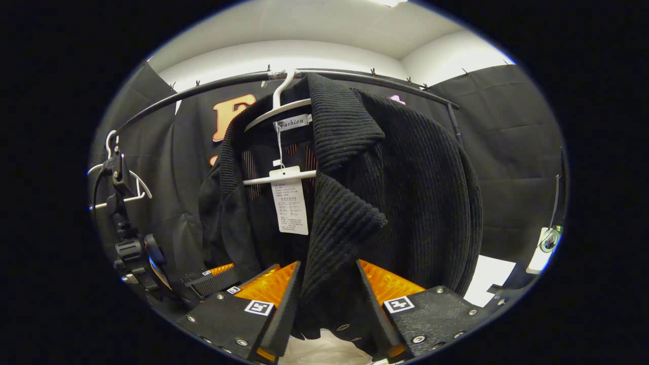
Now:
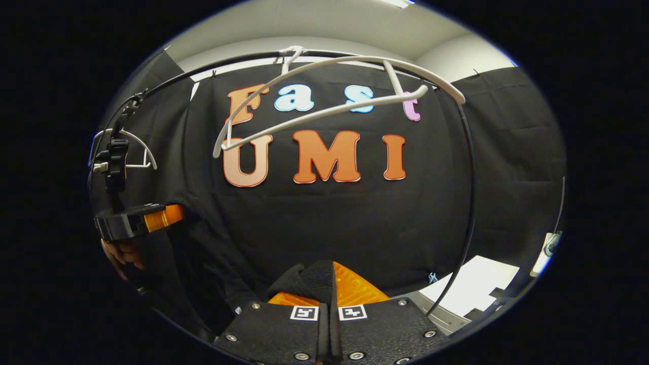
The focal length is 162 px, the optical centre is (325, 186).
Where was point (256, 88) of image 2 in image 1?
[242, 99]
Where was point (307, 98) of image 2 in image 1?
hidden
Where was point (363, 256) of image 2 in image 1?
hidden
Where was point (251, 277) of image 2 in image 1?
hidden
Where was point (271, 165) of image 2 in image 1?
hidden
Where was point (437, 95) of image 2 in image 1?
[426, 100]
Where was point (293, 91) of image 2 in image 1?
hidden
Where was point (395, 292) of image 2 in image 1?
hidden
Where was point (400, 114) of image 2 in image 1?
hidden
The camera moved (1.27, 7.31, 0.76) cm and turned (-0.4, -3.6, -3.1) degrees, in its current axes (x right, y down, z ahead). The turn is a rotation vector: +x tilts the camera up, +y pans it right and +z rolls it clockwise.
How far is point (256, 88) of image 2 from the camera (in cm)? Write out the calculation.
In image 1: (242, 99)
Lens distortion: too large to triangulate
Depth ~ 86.4 cm
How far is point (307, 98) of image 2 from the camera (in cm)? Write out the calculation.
In image 1: hidden, so can't triangulate
Depth ~ 93.2 cm
